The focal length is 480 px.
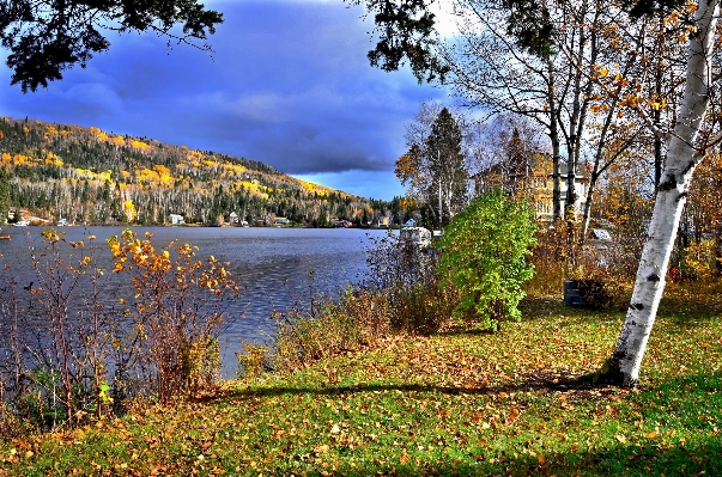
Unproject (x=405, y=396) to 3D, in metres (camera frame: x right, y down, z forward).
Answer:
(0.62, 2.22, 6.74)

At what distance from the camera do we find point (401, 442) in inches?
211

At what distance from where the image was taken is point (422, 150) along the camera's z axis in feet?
106

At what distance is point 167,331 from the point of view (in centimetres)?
782

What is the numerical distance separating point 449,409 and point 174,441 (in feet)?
11.3

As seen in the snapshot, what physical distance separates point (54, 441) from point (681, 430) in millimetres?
7537

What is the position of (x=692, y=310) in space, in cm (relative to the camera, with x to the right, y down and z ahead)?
(784, 170, 1135)

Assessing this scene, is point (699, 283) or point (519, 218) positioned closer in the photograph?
point (519, 218)

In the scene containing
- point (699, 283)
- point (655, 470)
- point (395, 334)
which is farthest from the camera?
point (699, 283)

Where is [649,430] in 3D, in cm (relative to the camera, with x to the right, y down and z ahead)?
(319, 213, 530)

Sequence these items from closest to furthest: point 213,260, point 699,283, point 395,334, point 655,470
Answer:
point 655,470, point 213,260, point 395,334, point 699,283

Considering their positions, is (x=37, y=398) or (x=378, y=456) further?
(x=37, y=398)

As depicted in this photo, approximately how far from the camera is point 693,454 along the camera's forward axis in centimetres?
459

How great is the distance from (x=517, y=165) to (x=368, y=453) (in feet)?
76.0

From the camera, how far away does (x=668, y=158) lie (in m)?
6.03

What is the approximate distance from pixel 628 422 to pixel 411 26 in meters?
5.87

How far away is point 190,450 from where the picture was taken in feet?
18.2

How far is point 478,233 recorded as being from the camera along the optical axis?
10.2 meters

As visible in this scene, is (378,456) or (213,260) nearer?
(378,456)

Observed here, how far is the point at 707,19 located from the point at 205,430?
8033mm

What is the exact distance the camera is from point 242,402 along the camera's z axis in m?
7.25

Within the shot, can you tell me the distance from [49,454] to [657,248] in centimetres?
779

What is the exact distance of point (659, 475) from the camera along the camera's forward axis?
4.28 m
